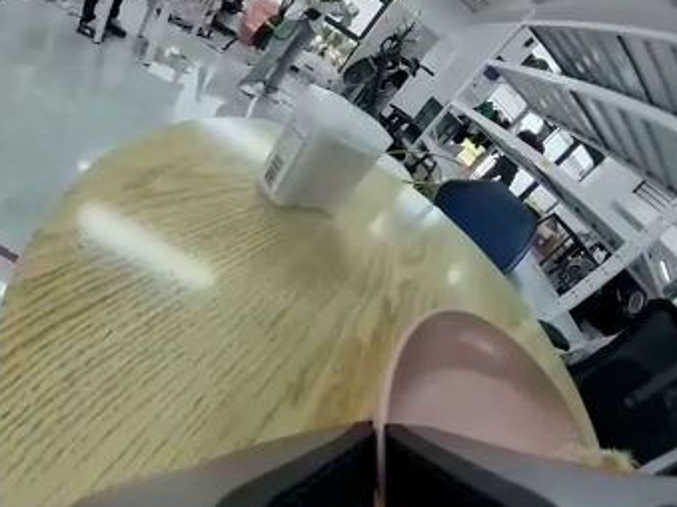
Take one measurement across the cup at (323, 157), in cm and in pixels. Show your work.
Physical size: about 6.9 cm
Opposite edges: (279, 136), (364, 177)
Apparent size = sqrt((364 - 279)^2 + (177 - 136)^2) = 94 px
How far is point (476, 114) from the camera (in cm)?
184.1
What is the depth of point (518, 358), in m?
0.22
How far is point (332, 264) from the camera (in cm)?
21.6
